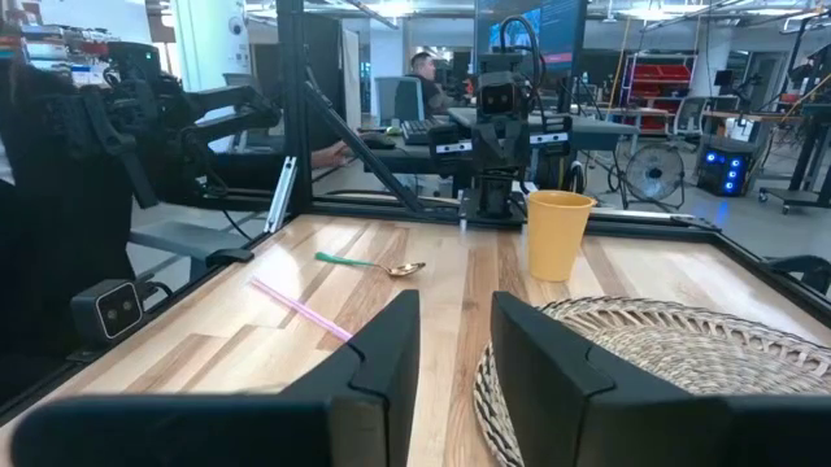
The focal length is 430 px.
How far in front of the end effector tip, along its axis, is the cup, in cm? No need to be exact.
39

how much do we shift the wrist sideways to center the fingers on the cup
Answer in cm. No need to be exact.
right: 16

